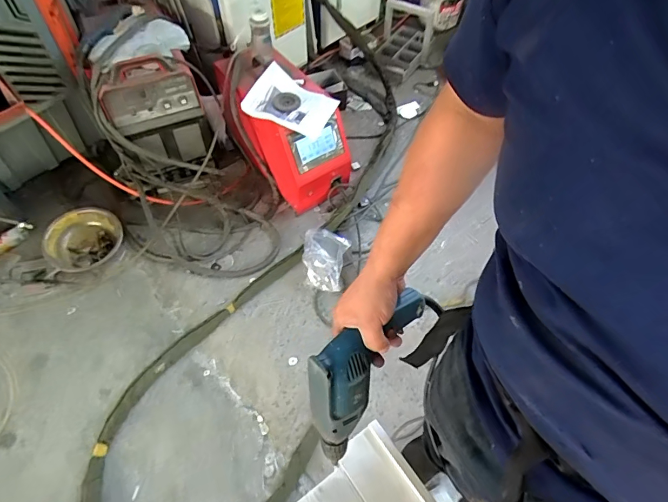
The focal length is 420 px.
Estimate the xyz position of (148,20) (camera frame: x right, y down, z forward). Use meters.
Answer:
(-0.695, -0.863, 1.572)

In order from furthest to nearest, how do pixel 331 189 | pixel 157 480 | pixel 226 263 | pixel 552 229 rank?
pixel 331 189
pixel 226 263
pixel 157 480
pixel 552 229

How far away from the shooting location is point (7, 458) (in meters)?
1.20

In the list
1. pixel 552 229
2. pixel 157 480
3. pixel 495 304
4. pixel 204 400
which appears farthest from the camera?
pixel 204 400

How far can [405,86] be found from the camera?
2307 millimetres

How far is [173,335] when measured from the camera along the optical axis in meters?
1.42

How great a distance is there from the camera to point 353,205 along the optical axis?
1.72m

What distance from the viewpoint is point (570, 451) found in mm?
305

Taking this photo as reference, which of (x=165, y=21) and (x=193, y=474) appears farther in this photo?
(x=165, y=21)

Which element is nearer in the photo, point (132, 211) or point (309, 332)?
point (309, 332)

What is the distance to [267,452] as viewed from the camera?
1234 mm

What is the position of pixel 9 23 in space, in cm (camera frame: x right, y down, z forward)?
(-94.0, -65.8, 121.5)

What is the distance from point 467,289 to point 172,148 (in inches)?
47.95

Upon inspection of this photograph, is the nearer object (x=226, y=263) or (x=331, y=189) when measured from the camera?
(x=226, y=263)

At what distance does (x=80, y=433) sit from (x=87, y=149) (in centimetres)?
109.6

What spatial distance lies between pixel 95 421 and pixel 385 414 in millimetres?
904

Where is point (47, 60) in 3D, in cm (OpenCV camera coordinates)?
(-93.3, -61.8, 136.5)

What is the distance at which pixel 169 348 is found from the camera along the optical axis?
1.40m

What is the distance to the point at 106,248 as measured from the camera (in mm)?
1585

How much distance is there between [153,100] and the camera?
142.9 cm

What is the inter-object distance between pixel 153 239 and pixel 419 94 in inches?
61.54

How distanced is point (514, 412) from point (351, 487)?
0.45 meters

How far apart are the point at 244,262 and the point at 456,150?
1241 mm
